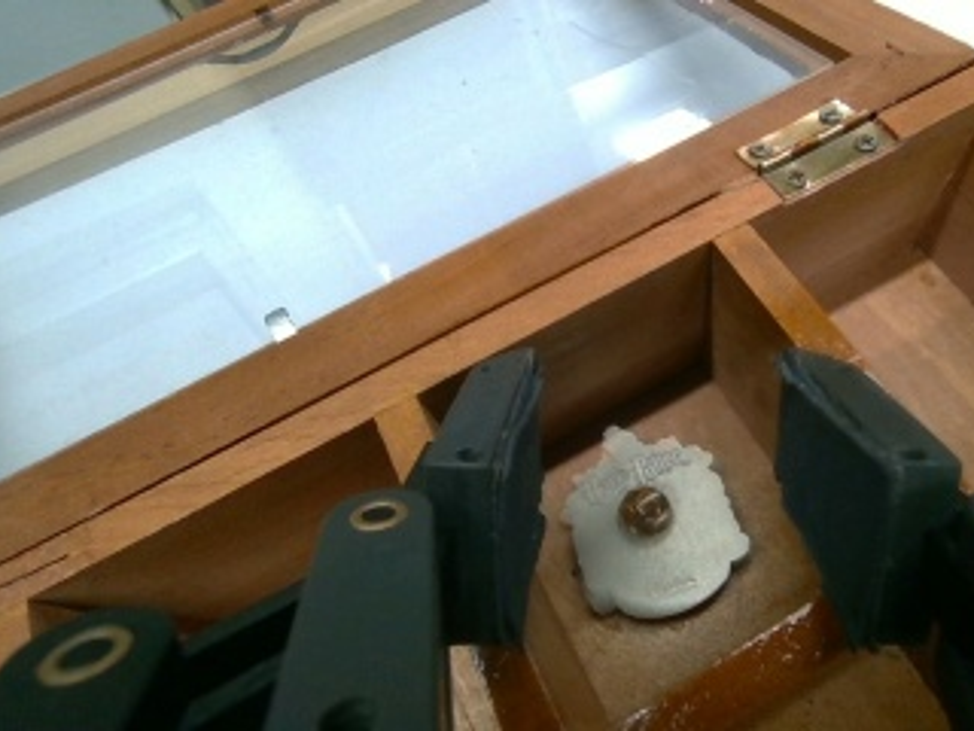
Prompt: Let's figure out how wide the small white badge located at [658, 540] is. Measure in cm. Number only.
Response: 3.3

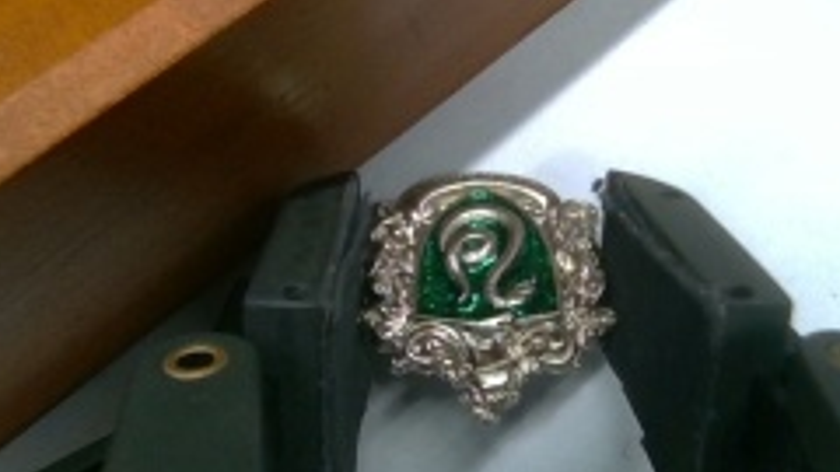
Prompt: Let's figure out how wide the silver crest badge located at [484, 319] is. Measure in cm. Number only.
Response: 2.5

